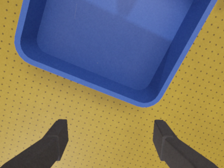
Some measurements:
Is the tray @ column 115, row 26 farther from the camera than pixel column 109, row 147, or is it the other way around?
pixel column 109, row 147
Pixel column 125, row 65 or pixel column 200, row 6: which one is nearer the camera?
pixel column 200, row 6
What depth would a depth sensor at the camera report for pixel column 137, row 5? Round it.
19 centimeters
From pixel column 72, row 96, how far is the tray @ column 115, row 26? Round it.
10 centimeters
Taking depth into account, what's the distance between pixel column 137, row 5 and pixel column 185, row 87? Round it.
12 centimeters
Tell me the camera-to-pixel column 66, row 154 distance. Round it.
25 centimeters
